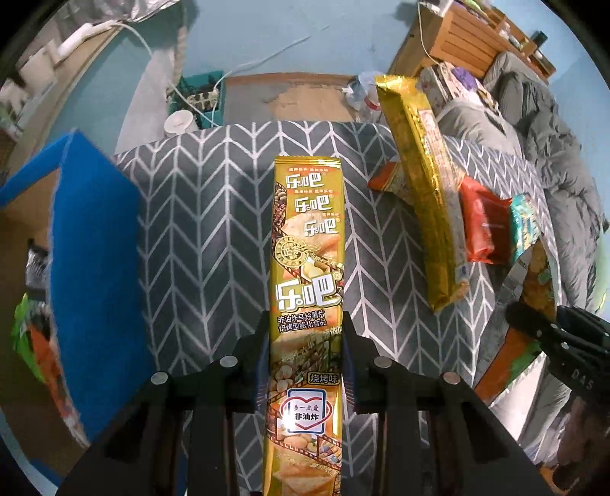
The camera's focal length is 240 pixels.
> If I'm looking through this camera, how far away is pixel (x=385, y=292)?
20.2 cm
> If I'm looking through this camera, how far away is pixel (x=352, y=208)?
21.1 cm
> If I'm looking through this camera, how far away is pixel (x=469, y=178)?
21.4 cm
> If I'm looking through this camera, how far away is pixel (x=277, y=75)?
100.4 cm
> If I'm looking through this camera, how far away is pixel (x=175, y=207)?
19.1 cm
